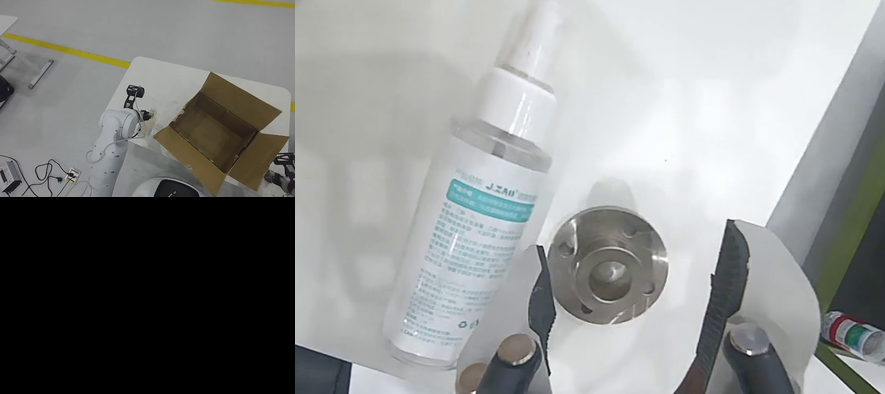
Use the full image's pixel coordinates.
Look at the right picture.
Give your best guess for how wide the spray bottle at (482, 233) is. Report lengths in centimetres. Just about 3.9 cm.
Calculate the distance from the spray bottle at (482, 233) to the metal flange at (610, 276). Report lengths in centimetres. Approximately 5.6 cm.
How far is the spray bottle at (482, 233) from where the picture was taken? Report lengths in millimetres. Depth: 145 mm.
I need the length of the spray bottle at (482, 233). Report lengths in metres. 0.146 m, roughly.
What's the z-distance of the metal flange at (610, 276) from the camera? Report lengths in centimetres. The camera is 17.2 cm from the metal flange at (610, 276).
